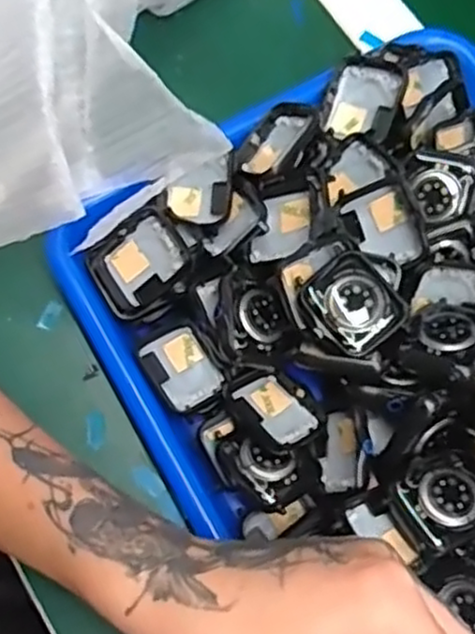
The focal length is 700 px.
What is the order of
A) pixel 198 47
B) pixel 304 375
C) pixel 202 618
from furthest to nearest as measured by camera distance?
1. pixel 198 47
2. pixel 304 375
3. pixel 202 618

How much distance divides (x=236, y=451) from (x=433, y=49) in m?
0.233

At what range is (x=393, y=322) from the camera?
0.318 metres

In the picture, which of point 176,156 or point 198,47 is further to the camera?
point 198,47

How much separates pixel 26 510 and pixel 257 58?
29.0cm

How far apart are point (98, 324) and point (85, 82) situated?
0.111 meters

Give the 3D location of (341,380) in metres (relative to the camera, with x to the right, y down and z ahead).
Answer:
(0.047, 0.029, 0.325)

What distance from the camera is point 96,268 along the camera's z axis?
33.9cm

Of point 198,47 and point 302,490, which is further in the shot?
point 198,47

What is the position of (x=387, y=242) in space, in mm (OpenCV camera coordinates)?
(71, -35, 348)

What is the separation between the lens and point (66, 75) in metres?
0.332

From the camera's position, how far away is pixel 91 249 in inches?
13.26

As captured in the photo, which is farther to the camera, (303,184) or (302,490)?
(303,184)

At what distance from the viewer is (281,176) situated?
1.132ft

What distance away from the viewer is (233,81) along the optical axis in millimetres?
419

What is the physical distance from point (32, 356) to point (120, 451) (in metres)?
0.068

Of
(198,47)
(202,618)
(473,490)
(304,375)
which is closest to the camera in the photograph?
(202,618)

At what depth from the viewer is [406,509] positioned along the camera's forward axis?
0.296 m

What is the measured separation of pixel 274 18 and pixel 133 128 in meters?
0.136

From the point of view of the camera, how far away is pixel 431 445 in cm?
31.3

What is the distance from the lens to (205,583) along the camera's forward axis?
0.744 ft

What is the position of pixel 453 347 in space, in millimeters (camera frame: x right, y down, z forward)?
(92, 14, 311)

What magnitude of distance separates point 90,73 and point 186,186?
2.67 inches
